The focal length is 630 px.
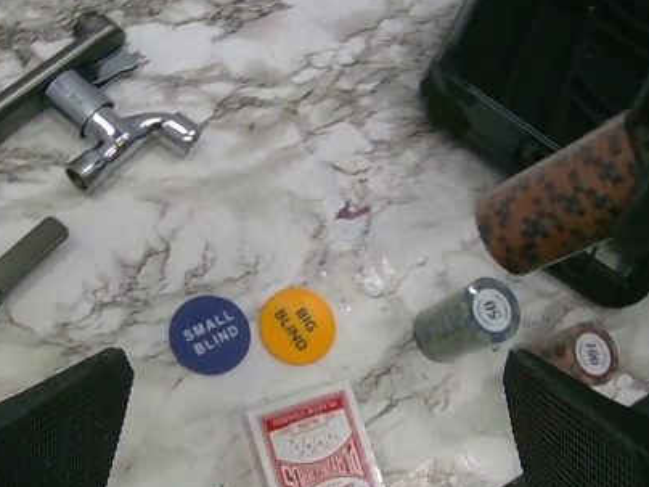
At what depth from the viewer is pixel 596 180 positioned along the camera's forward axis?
0.721 ft

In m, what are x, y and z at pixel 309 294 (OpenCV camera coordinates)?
(-0.010, 0.033, 0.402)

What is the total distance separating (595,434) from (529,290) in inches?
15.13

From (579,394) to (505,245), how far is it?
0.470 ft

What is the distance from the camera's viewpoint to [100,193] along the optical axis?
1.263ft

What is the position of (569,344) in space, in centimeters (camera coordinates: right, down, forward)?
(15.0, 6.2, 37.7)

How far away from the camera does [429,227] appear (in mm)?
455

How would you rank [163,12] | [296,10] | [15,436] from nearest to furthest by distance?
[15,436], [163,12], [296,10]

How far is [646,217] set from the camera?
0.679ft

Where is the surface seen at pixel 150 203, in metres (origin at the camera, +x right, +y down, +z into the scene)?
(-0.107, -0.024, 0.393)

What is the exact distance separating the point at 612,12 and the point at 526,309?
0.29 meters

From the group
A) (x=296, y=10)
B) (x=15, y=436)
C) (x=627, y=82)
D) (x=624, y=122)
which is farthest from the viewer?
(x=627, y=82)

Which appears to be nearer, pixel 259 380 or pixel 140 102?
pixel 259 380

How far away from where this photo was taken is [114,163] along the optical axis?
0.38 metres

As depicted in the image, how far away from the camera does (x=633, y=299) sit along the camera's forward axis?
46.8 cm

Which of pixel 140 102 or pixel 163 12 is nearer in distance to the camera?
pixel 140 102

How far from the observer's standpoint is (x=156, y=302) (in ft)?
1.22

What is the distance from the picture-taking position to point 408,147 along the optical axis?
0.47m

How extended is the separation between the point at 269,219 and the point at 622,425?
1.095ft

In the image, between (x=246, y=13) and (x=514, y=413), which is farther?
(x=246, y=13)

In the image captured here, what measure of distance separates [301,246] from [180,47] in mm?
161

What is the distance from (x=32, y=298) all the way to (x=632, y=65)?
0.54 m

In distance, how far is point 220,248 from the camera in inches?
15.64
